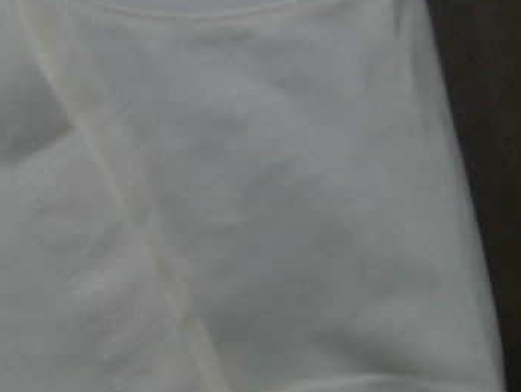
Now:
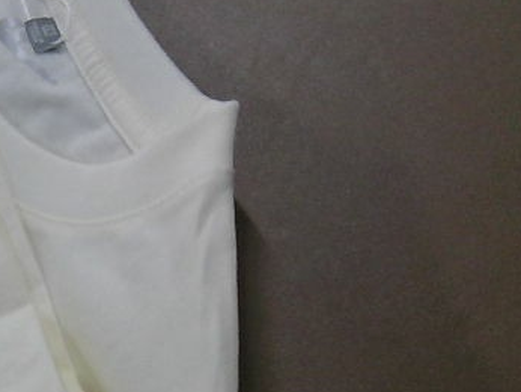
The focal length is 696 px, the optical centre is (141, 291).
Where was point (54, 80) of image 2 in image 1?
out of view
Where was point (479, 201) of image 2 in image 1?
out of view
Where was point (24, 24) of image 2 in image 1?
out of view
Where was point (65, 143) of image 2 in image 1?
out of view
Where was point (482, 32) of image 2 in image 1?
out of view
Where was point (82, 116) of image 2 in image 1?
out of view
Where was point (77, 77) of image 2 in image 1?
out of view
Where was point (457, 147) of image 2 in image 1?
out of view
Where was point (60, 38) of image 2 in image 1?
out of view
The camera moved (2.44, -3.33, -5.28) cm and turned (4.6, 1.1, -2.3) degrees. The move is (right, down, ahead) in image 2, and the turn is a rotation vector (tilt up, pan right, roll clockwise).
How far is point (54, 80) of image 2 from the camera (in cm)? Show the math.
In image 1: out of view, so can't triangulate
Depth ≈ 26.0 cm
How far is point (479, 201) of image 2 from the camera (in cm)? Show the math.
In image 1: out of view, so can't triangulate
Depth ≈ 22.0 cm
